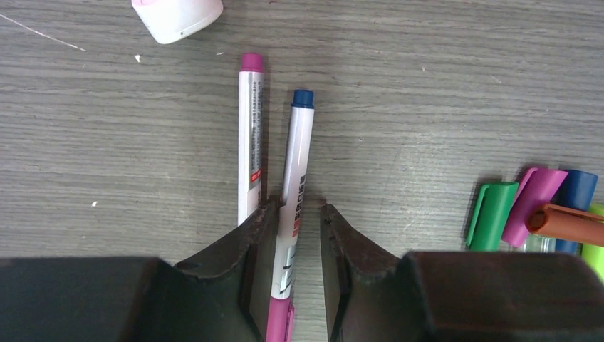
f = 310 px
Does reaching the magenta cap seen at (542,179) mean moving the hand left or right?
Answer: right
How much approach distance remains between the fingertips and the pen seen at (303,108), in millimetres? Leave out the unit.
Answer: 23
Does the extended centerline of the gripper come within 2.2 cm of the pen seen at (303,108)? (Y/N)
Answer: N.
